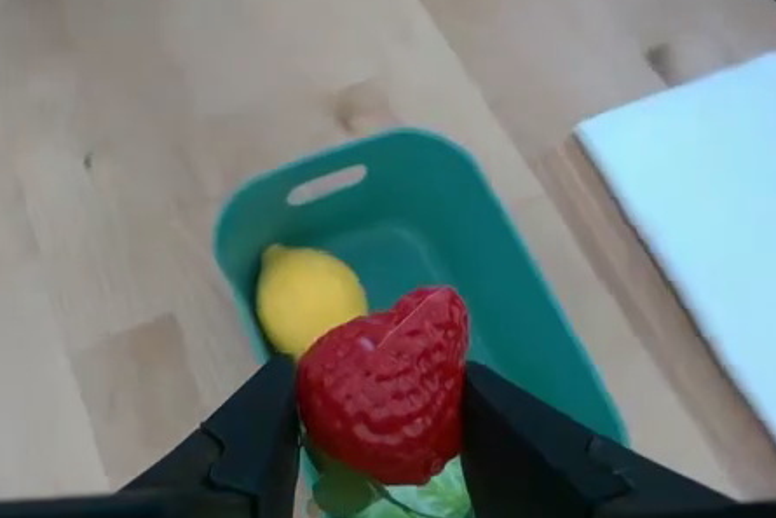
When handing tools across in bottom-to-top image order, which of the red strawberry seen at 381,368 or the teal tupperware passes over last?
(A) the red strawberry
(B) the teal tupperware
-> (B)
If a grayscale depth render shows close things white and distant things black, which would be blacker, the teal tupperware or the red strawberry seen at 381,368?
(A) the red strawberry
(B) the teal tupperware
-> (B)
